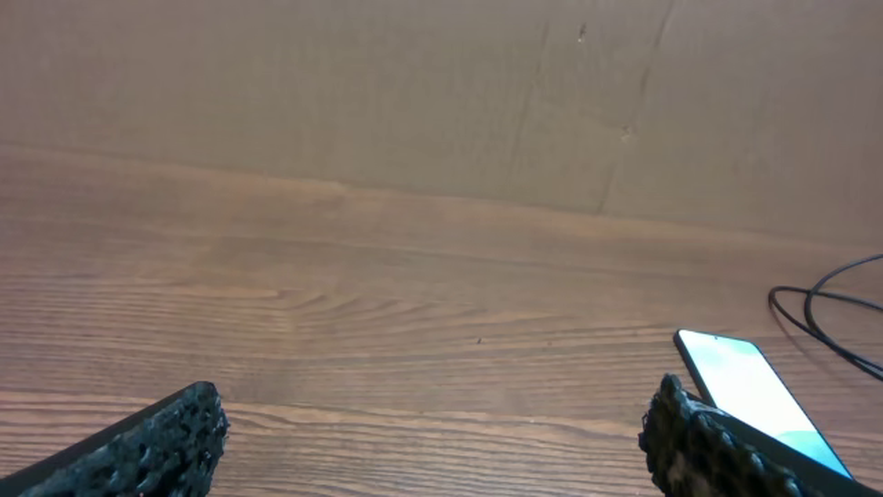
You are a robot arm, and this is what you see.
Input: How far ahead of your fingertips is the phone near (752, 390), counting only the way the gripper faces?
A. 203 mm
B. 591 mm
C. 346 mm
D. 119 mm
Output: A.
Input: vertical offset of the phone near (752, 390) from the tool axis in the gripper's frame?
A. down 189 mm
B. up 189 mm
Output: A.
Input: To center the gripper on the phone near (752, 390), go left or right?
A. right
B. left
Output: A.
